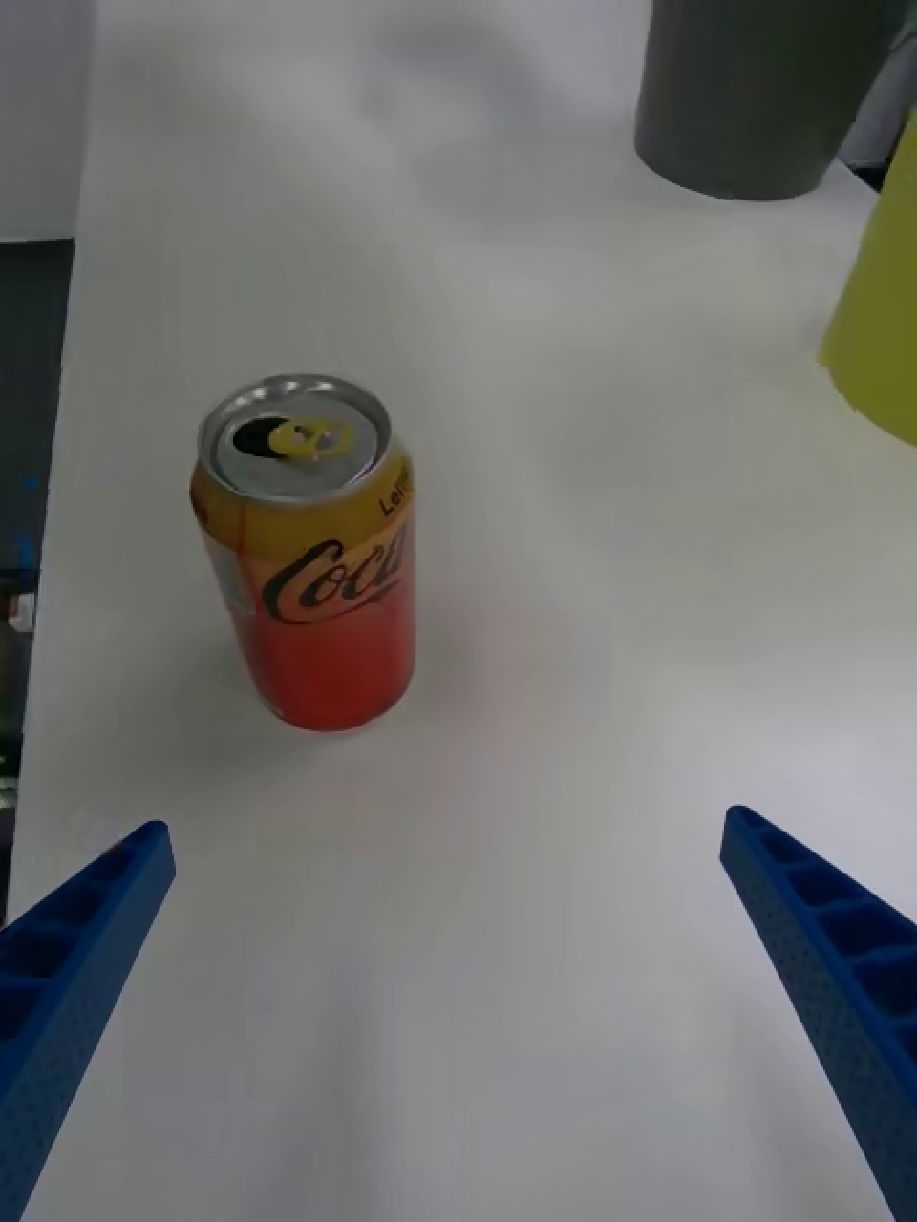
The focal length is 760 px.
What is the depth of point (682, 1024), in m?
0.23
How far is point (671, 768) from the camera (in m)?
0.29
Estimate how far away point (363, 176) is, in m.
0.57
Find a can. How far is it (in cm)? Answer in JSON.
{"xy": [306, 516], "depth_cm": 19.6}
